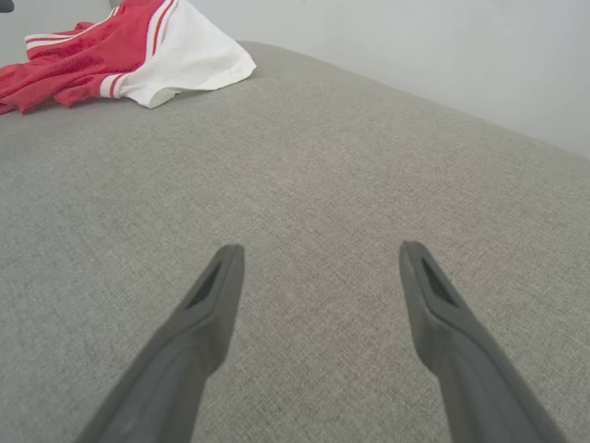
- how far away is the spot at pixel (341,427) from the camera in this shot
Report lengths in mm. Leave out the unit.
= 138
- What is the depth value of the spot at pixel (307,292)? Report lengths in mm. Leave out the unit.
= 186
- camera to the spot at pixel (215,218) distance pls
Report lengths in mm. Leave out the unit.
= 233
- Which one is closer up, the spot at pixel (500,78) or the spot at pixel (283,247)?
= spot at pixel (283,247)
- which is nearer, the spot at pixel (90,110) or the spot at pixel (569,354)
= spot at pixel (569,354)
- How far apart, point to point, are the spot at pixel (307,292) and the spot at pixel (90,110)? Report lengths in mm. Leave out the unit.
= 307
